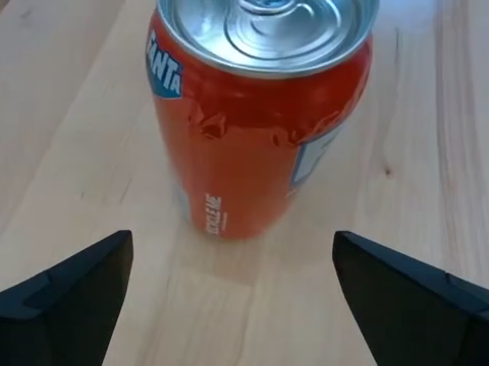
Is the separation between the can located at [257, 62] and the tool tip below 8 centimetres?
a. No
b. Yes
b. Yes
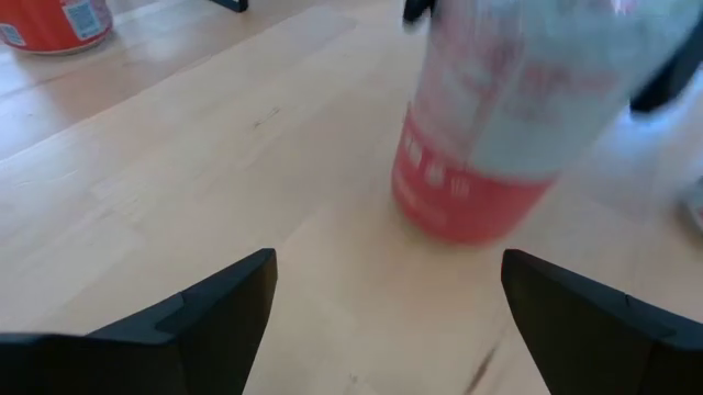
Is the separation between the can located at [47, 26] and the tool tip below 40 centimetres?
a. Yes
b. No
a. Yes
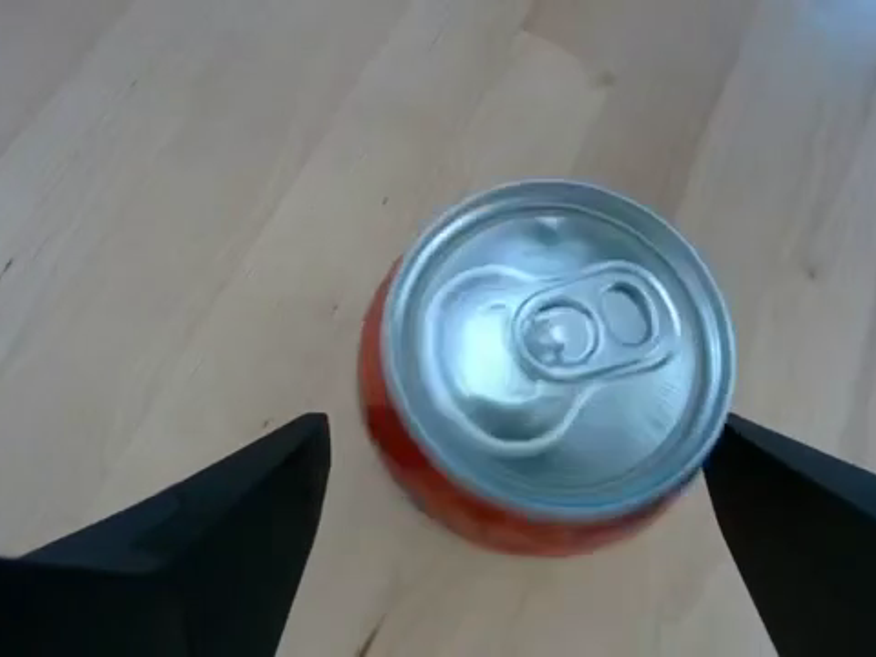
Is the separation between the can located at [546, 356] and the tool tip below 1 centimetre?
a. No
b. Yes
a. No
